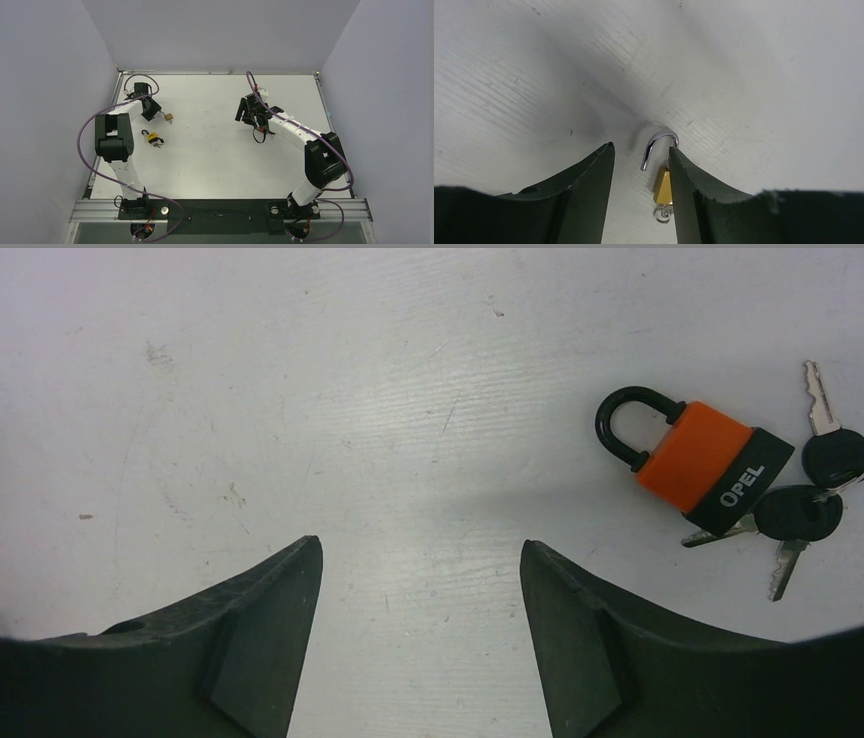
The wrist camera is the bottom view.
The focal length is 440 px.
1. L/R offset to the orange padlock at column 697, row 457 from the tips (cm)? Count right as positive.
+11.5
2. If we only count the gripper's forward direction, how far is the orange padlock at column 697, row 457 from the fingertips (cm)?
4.7
